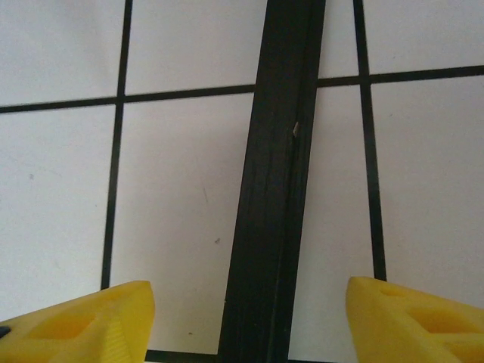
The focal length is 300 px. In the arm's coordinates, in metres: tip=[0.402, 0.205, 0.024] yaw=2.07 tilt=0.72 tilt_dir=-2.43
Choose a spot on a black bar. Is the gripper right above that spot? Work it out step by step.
Black bar: pixel (249, 336)
Spot straight below the gripper: (250, 293)
Offset right in the picture ≈ 0.000 m
Offset up in the picture ≈ -0.013 m
Picture right, in the arm's axes = (cos(yaw), sin(yaw)) = (cos(2.07), sin(2.07)) = (-0.479, 0.878)
Picture up, in the arm's axes = (-sin(yaw), cos(yaw)) = (-0.878, -0.479)
Move = offset right * picture right + offset up * picture up = 0.000 * (-0.479, 0.878) + (-0.013) * (-0.878, -0.479) = (0.011, 0.006) m
New position = tip + move = (0.402, 0.205) + (0.011, 0.006) = (0.413, 0.211) m
Length of the move = sqrt(0.011^2 + 0.006^2) = 0.013 m
Lined up (within 0.02 m)? 0.013 < 0.02, so yes
